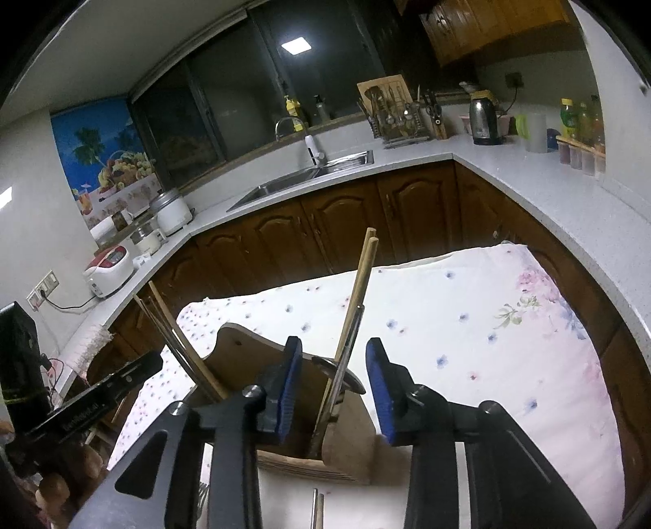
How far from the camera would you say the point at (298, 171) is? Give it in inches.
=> about 60.5 in
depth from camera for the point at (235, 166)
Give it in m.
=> about 1.565 m
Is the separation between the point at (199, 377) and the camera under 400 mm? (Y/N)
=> Y
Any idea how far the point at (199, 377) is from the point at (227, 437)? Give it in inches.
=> about 6.6 in
